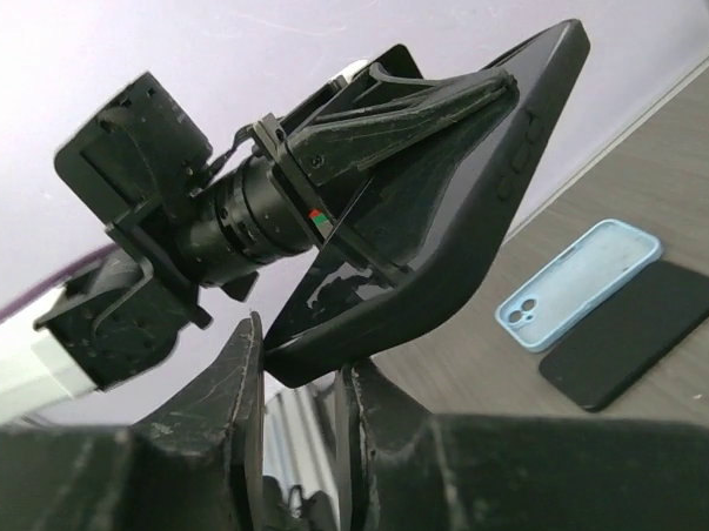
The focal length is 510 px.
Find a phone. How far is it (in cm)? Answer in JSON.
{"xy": [640, 323], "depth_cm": 41.3}
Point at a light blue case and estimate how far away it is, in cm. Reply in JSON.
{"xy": [601, 261], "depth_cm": 48.3}
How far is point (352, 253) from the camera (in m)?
0.136
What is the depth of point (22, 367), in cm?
28.6
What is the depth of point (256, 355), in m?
0.120
